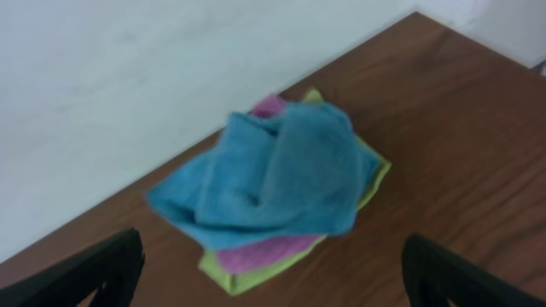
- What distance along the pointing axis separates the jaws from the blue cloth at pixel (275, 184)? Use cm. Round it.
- ~15 centimetres
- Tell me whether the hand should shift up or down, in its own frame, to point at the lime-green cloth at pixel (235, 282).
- down
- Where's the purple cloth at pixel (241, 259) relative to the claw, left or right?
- left
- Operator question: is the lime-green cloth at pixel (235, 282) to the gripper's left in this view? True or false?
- true
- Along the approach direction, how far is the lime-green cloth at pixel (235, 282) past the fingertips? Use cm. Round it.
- ~13 centimetres
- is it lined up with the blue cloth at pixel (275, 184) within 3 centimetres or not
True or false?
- false
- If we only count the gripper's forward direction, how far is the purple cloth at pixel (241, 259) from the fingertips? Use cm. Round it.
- ~13 centimetres
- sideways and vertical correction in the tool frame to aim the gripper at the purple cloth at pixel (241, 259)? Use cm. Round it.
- left: 3 centimetres, down: 14 centimetres
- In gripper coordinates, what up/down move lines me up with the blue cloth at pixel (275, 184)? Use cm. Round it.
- down: 6 centimetres
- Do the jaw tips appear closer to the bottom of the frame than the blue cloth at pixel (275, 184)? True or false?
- true
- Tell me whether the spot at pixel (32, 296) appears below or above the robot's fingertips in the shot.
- below
